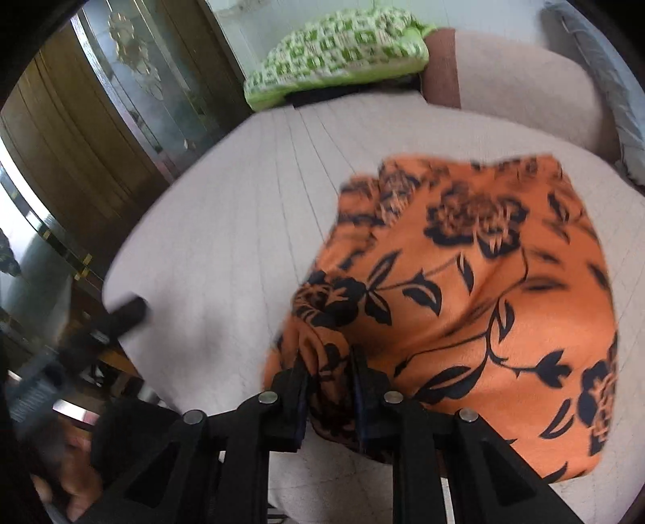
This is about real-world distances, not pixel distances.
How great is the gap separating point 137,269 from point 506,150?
0.589 metres

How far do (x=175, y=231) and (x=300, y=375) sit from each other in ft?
1.080

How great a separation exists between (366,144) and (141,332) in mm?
377

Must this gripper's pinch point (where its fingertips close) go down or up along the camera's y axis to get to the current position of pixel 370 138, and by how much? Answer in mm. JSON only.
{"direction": "up", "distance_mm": 233}

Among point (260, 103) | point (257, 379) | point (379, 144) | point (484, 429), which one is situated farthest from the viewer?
point (260, 103)

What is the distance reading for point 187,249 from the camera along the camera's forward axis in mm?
283

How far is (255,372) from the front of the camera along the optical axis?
176 millimetres

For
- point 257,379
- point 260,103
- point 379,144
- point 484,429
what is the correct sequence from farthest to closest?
point 260,103
point 379,144
point 257,379
point 484,429

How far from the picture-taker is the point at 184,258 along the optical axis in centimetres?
27.5

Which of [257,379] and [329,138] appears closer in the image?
[257,379]

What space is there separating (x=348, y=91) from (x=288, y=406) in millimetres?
557

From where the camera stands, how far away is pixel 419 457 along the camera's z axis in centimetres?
4.8

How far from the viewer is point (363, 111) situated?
0.380 meters

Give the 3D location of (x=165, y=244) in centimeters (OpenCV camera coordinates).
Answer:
(-23.8, -4.6, 31.0)

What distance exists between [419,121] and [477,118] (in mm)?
142

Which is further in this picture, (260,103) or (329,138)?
(260,103)

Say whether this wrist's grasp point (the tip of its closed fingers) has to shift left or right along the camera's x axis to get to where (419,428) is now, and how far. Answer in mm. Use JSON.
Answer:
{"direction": "right", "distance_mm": 26}

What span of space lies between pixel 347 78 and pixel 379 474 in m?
0.570

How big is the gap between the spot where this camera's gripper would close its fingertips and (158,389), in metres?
0.186

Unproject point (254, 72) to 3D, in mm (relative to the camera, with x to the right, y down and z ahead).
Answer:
(-170, -491, 427)

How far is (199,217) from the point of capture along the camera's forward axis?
0.317 m

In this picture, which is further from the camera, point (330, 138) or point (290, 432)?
point (330, 138)

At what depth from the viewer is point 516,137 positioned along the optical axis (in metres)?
0.279

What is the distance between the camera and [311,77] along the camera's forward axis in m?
0.381

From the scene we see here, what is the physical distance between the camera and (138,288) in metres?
0.275

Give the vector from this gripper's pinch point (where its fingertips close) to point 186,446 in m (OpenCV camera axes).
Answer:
(-0.041, 0.012, -0.080)

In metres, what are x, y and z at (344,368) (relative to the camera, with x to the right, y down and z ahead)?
(0.008, 0.041, 0.103)
